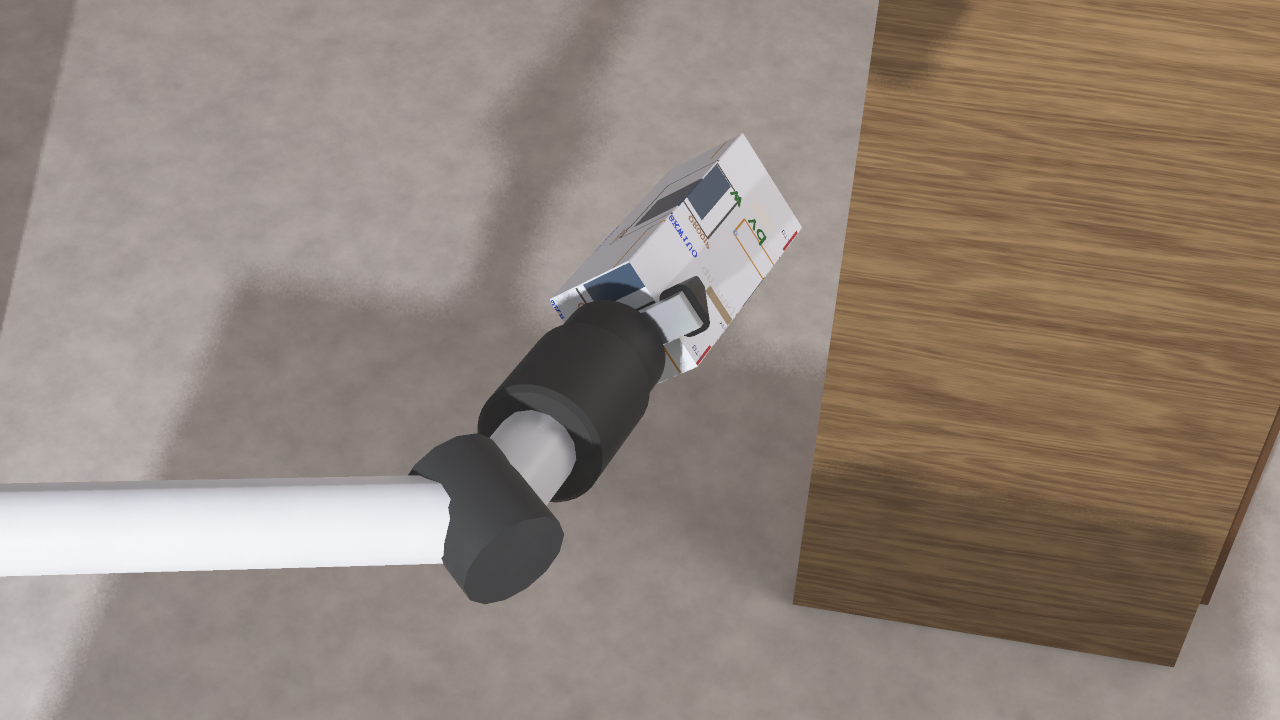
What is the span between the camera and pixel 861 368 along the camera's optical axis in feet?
7.223

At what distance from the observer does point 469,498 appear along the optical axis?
0.965 metres

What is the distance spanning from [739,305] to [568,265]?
1.736 meters

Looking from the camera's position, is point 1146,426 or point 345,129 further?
point 345,129

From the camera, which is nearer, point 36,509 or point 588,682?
point 36,509

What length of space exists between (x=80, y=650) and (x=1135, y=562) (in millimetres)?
1266

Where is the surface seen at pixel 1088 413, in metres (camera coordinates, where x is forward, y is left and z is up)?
(2.189, -0.482, -0.057)

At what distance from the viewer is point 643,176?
306.0 centimetres

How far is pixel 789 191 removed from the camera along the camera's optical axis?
304.7cm

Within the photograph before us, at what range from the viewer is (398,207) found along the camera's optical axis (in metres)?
3.002

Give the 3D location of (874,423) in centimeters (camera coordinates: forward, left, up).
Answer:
(226.4, -26.1, -7.1)

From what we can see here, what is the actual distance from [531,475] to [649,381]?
132 mm

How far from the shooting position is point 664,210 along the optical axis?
47.38 inches

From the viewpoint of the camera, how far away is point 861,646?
2.511 m

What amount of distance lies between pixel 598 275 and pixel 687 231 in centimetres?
7.2

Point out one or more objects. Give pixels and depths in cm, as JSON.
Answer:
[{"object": "box", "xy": [688, 238], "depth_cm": 118.9}]

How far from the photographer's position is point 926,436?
226.5 centimetres

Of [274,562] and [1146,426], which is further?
[1146,426]
